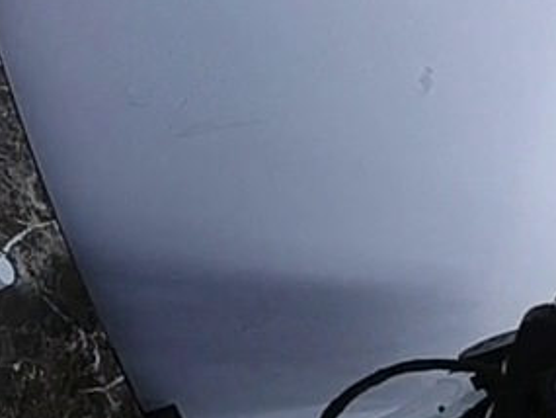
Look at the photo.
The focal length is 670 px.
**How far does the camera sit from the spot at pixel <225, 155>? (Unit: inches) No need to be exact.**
About 27 in.

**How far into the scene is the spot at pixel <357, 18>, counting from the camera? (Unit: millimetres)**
Its depth is about 658 mm.

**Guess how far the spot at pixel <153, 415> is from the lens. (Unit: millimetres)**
719 mm from the camera.

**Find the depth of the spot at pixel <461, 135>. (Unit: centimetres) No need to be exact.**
65 cm.

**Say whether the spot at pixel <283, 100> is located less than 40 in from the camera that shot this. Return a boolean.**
True

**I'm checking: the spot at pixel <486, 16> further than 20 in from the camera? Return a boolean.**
True

